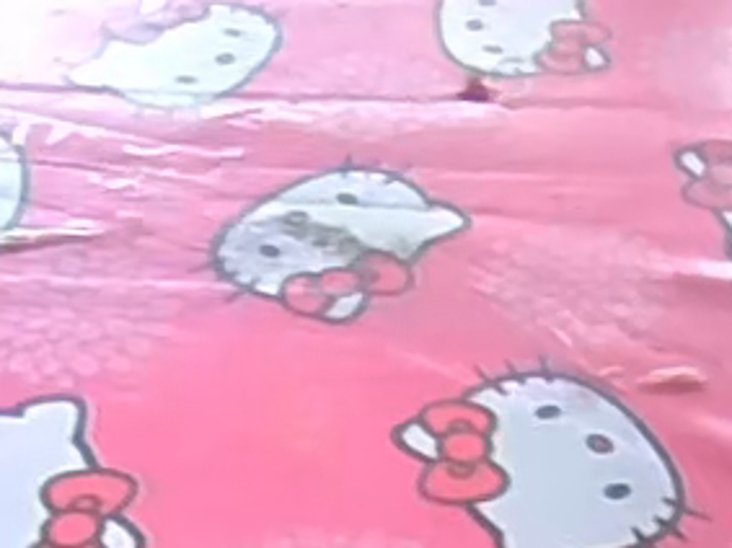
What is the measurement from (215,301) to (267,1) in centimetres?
19.4

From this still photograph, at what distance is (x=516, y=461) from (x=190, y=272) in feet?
0.466

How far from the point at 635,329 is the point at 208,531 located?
16.1 cm

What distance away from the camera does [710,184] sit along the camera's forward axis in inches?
22.63

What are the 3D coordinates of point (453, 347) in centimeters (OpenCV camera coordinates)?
(3.0, 2.5, 51.2)

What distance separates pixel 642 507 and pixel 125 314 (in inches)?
7.44

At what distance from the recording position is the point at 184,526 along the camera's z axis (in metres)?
0.459

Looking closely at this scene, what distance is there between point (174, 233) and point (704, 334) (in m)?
0.193

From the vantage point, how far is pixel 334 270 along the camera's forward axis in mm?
544

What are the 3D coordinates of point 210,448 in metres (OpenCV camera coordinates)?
(-0.047, 0.054, 0.481)

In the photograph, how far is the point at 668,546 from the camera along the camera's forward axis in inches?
17.57

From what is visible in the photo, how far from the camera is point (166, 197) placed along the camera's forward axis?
57.7cm

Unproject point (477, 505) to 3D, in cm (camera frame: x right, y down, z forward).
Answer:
(3.4, 7.1, 46.2)

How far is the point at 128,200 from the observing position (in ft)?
1.896

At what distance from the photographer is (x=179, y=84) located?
63.2cm

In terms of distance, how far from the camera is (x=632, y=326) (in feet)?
1.697

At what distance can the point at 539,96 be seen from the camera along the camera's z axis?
621 millimetres
